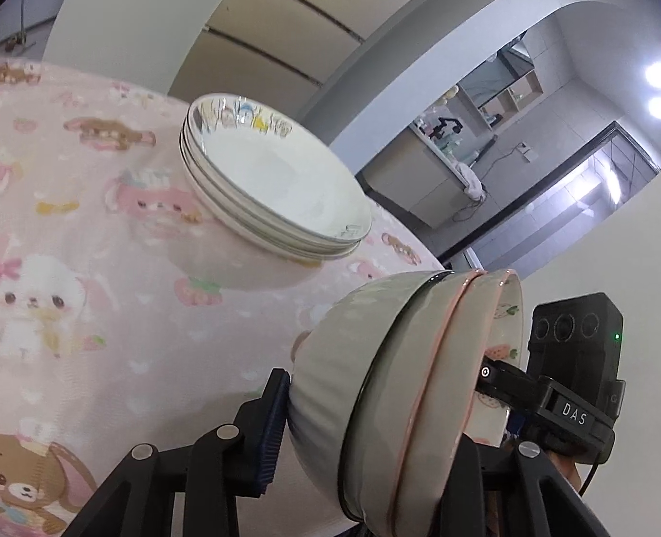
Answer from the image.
viewer distance to pixel (188, 185) (inches):
8.7
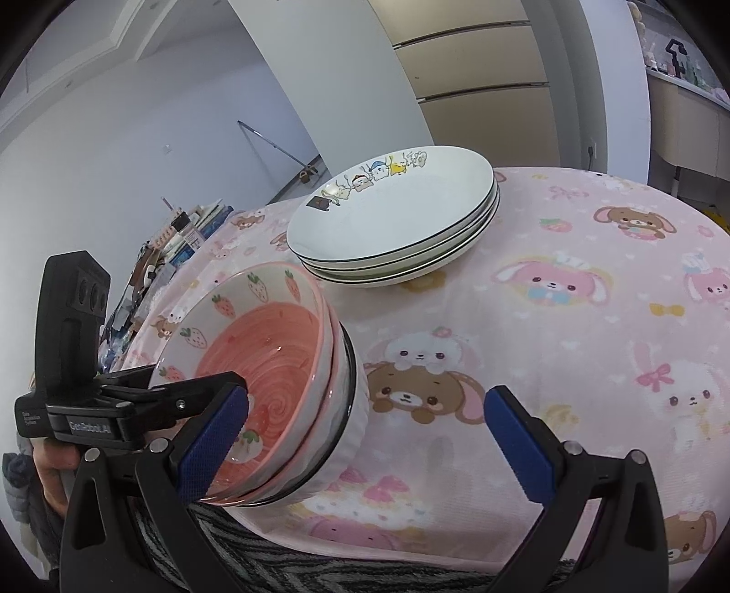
viewer distance to pixel (174, 168) (inches):
73.5
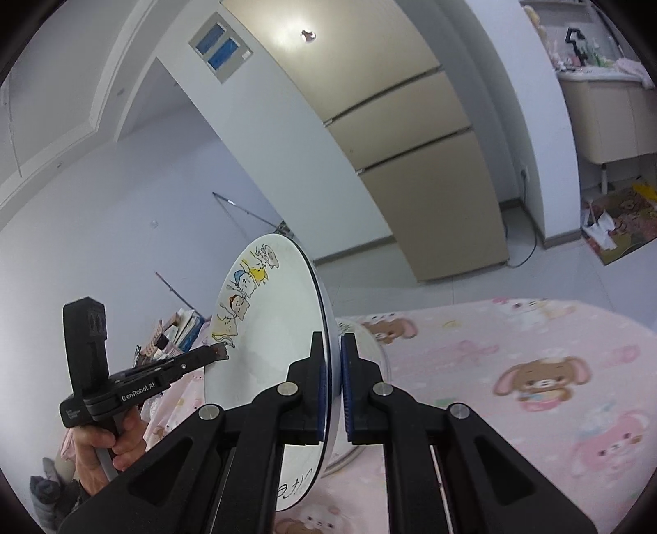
viewer distance to pixel (252, 176) (inches):
68.9
